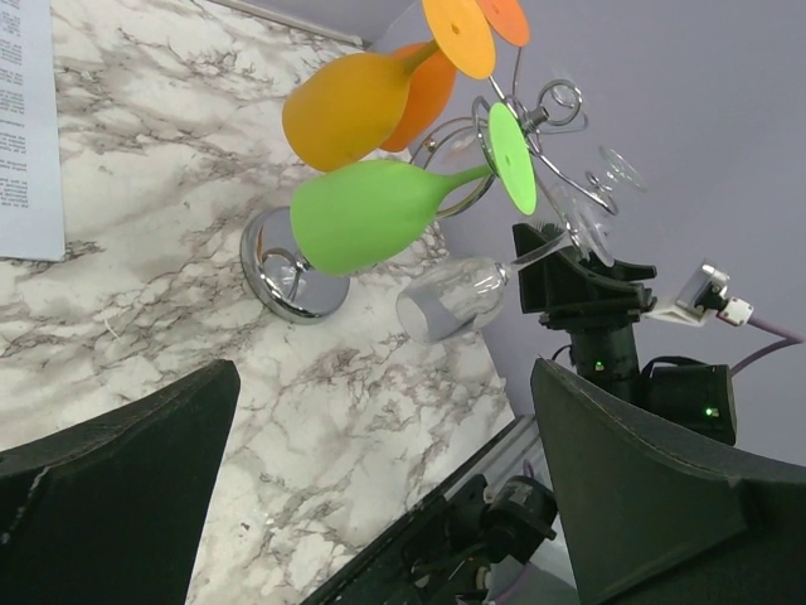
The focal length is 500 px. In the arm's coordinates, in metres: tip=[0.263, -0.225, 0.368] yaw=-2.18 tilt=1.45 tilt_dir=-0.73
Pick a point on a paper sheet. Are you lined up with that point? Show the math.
Paper sheet: pixel (32, 214)
Spot straight below the gripper: (57, 499)
Error right in the image ≈ -0.089 m
Error up in the image ≈ 0.213 m
Image right, in the arm's axes = (cos(yaw), sin(yaw)) = (cos(-2.18), sin(-2.18)) = (-0.572, -0.820)
Image up, in the arm's axes = (-sin(yaw), cos(yaw)) = (0.820, -0.572)
Move = error right × image right + error up × image up = -0.089 × (-0.572, -0.820) + 0.213 × (0.820, -0.572) = (0.226, -0.049) m
Target = tip + move = (0.263, -0.225) + (0.226, -0.049) = (0.489, -0.274) m
Distance to move = √(0.226² + (-0.049)²) = 0.231 m
Lined up (within 0.02 m)? 0.231 ≥ 0.02, so no
